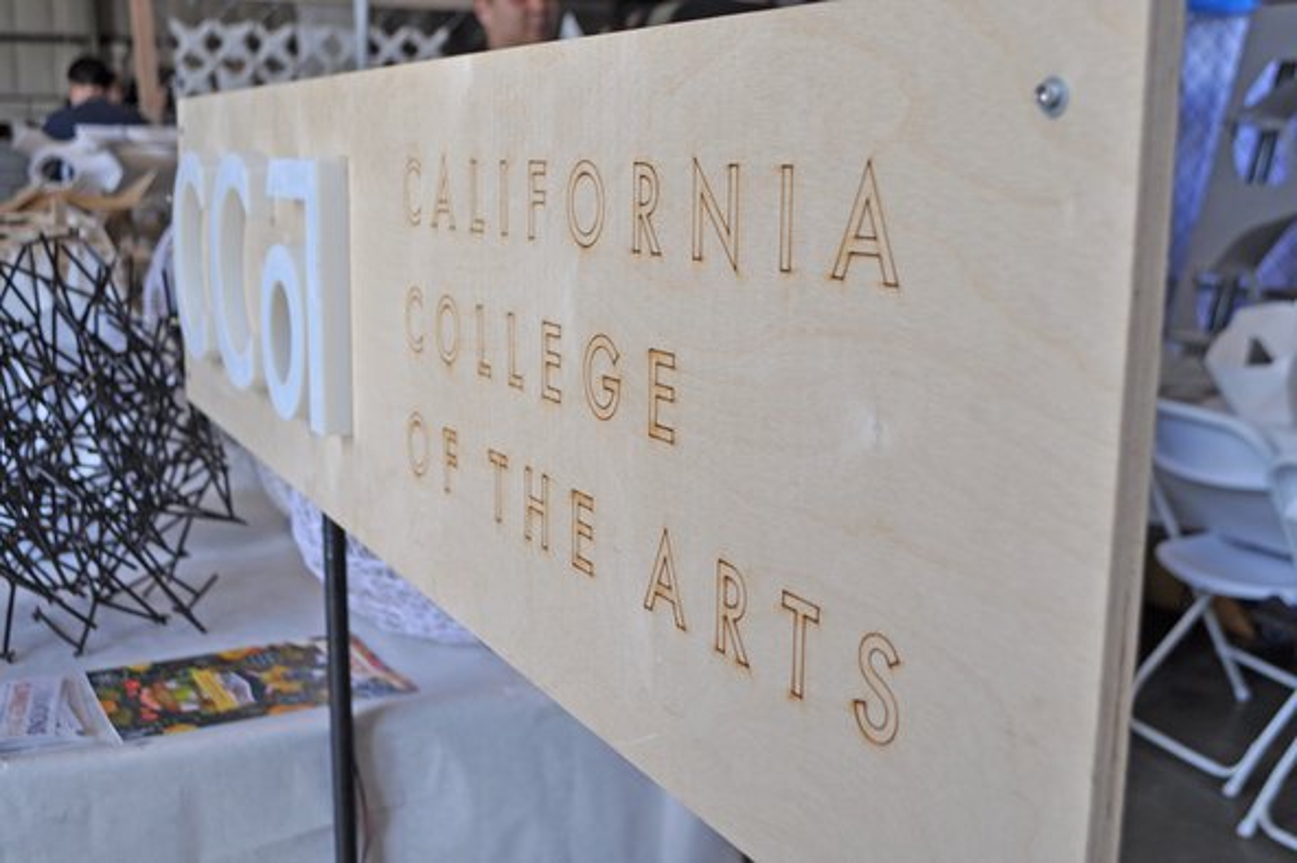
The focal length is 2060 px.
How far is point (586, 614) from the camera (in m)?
1.29
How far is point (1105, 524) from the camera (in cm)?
116.4
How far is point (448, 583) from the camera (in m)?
1.36
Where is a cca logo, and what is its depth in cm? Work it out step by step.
Position in the image: (281, 288)
Endpoints: (231, 154), (314, 432)
Size in the image = sqrt((314 - 231)^2 + (432 - 154)^2) = 290 px
True size: about 21.0 cm
Distance from the camera = focal length * true size / size in the image = 2060 * 21.0 / 290 = 149.2 cm
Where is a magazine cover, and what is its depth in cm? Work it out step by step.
Position in the image: (233, 686)
Endpoints: (99, 702), (406, 680)
Size in the image = sqrt((406 - 99)^2 + (702 - 680)^2) = 308 px
True size: about 25.4 cm
Distance from the camera = focal length * true size / size in the image = 2060 * 25.4 / 308 = 169.9 cm
